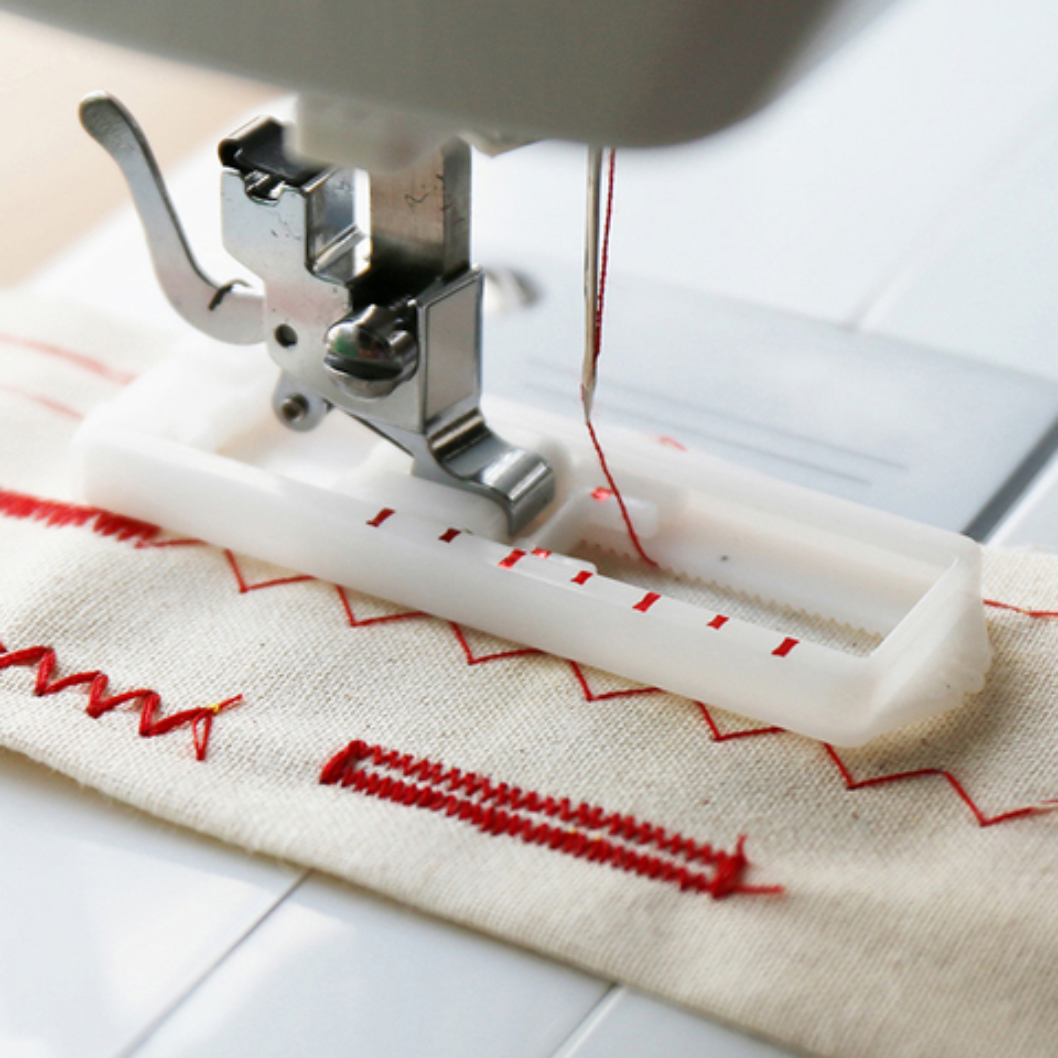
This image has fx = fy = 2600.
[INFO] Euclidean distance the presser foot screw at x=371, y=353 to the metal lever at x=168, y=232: 2.3cm.
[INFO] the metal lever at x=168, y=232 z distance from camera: 20.5cm.
